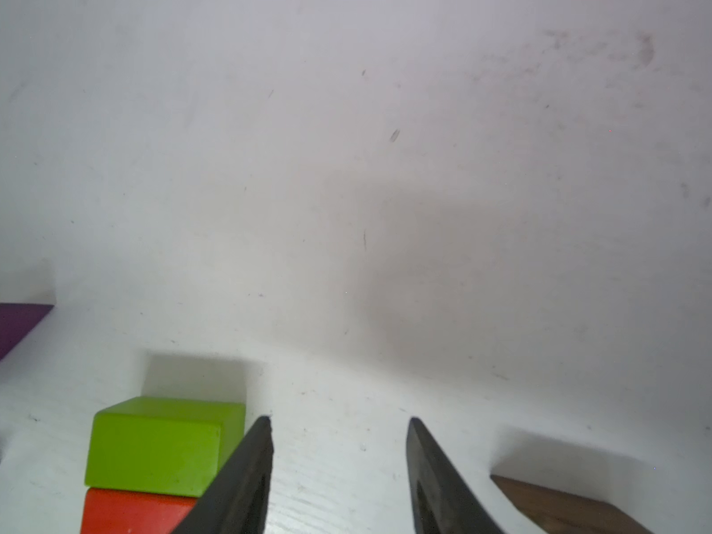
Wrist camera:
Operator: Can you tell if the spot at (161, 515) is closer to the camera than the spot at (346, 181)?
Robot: yes
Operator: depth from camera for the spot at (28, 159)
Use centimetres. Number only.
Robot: 17.2
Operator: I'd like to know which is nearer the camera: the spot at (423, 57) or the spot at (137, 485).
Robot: spot at (137, 485)
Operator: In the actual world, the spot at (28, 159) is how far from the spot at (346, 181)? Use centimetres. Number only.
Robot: 20.3
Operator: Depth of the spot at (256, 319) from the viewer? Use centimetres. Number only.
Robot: 16.2
